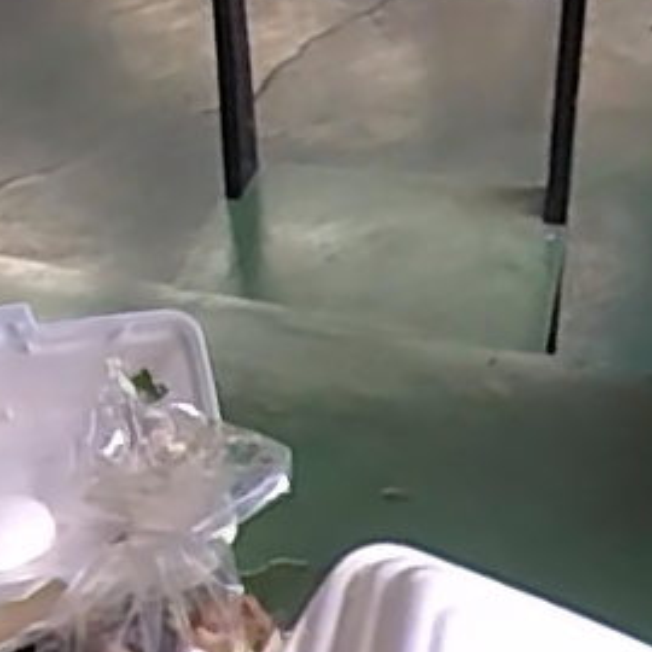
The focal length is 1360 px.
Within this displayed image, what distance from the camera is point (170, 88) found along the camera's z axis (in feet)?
7.966

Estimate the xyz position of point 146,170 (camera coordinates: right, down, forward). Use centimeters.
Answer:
(-28.8, -24.9, 219.1)

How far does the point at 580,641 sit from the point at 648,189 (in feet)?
5.868

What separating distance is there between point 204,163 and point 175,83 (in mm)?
308

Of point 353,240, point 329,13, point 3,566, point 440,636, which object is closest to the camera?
point 440,636

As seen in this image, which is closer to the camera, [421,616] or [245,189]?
[421,616]

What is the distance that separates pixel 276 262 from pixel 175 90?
4.068ft

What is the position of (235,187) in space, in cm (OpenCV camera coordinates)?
(-8.8, -13.4, 132.4)

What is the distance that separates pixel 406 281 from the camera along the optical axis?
47.65 inches

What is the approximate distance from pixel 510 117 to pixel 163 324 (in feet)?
5.626

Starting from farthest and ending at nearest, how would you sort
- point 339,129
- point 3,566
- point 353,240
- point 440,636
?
1. point 339,129
2. point 353,240
3. point 3,566
4. point 440,636

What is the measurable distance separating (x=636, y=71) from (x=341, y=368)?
1.767 metres

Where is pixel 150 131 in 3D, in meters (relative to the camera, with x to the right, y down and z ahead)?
(-0.286, -0.317, 2.235)

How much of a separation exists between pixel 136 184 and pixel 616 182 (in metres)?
0.740

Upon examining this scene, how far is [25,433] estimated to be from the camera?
61.9 centimetres

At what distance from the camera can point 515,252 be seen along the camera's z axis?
3.997 feet

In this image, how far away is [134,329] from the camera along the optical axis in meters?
0.602

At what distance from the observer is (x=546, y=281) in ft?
3.972

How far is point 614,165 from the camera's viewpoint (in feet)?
6.801

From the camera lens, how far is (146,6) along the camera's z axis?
2.585 m

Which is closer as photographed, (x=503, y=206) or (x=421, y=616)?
(x=421, y=616)

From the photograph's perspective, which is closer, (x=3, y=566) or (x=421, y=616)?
(x=421, y=616)

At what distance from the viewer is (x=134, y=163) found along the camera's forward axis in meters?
2.193
